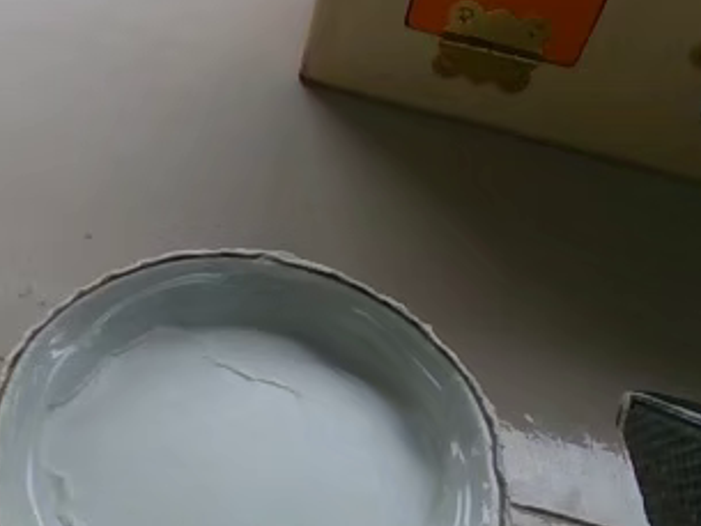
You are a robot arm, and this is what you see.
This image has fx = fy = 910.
closest between pixel [221, 444] and pixel [343, 159]:
Pixel [221, 444]
range to pixel [139, 508]:
0.08 m
pixel [274, 382] depth:
0.09 m
lens-to-pixel [150, 435] distance:
0.09 m
camera-to-pixel [467, 387] distance:
0.10 m
pixel [122, 320] camera distance:
0.09 m
dist pixel [139, 508] to pixel [122, 320]:
0.02 m
